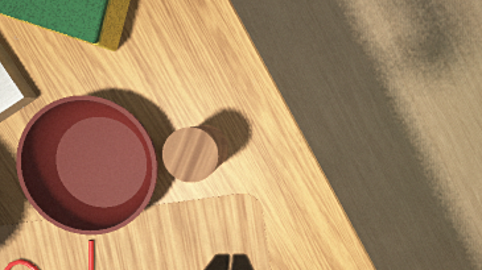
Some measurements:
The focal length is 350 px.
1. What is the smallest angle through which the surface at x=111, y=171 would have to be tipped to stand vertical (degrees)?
90 deg
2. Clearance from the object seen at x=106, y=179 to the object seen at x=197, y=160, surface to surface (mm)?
14 mm
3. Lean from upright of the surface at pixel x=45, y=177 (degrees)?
37 deg
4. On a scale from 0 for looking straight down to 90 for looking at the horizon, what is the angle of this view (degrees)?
6 deg
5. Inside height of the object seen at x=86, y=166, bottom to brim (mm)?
24 mm
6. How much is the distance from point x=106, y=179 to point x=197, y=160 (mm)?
108 mm
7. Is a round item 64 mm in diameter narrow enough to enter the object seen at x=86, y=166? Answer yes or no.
yes
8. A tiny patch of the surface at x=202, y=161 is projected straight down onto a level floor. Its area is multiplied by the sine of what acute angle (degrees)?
90 deg
